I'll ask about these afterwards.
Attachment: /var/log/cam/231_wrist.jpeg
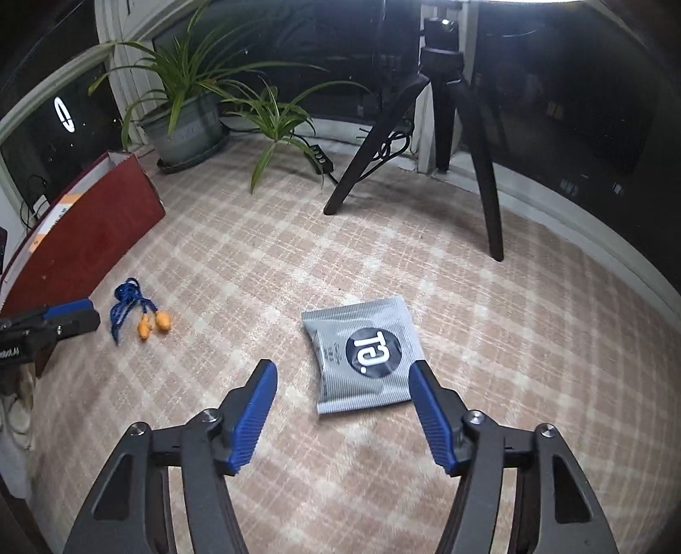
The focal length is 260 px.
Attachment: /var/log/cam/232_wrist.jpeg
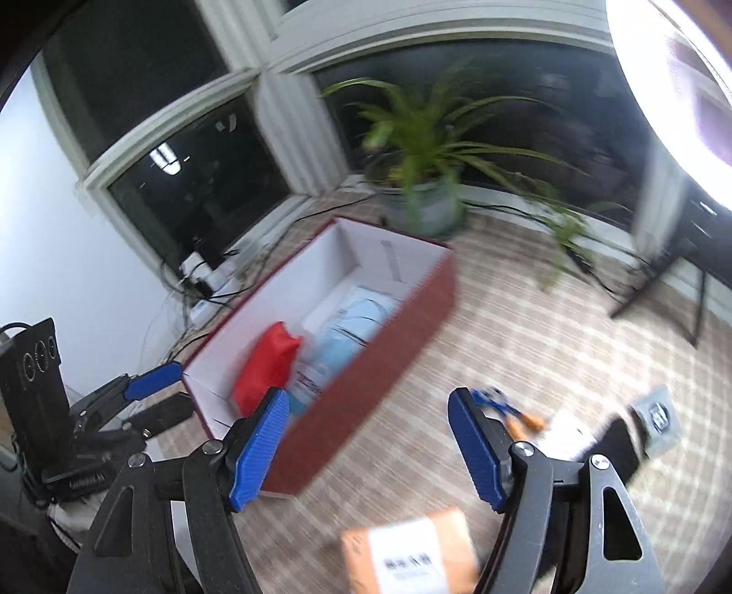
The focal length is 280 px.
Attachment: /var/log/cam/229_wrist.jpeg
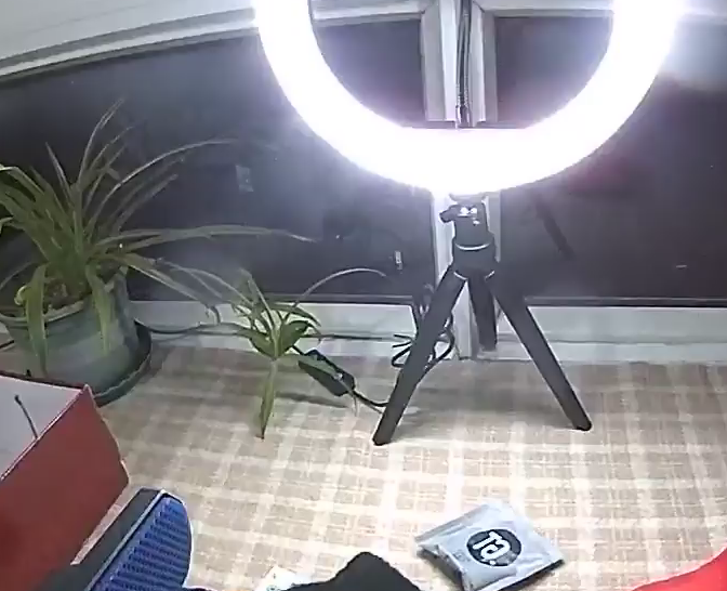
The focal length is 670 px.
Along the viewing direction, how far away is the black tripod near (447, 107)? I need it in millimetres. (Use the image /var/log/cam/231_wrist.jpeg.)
Approximately 170 mm
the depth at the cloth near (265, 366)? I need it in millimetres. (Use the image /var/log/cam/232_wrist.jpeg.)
Approximately 312 mm
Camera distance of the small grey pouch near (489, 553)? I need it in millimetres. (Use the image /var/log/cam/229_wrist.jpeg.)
Approximately 427 mm
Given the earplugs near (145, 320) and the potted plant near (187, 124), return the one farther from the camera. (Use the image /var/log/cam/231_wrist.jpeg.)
The potted plant
